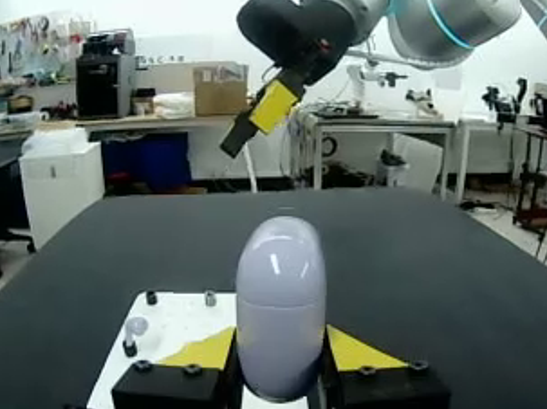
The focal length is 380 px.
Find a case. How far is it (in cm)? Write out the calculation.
Pixel: (282, 307)
Endpoints: (237, 309), (325, 309)
Size in the image = 325 - 237 = 88 px
Physical size ≈ 2.4 cm
Depth = focal length * physical size / size in the image = 380 * 2.4 / 88 = 10.4 cm
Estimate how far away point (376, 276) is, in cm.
42.7
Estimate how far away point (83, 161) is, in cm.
196.8
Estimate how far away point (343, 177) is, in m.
2.934
